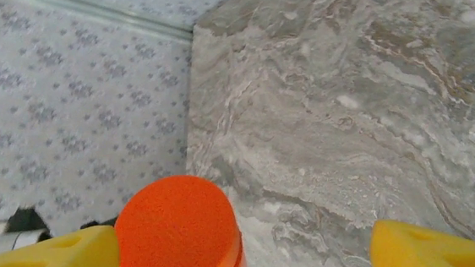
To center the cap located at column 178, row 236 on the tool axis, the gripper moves 3 cm to the left and 3 cm down.
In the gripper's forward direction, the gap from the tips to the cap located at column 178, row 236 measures 3 cm.
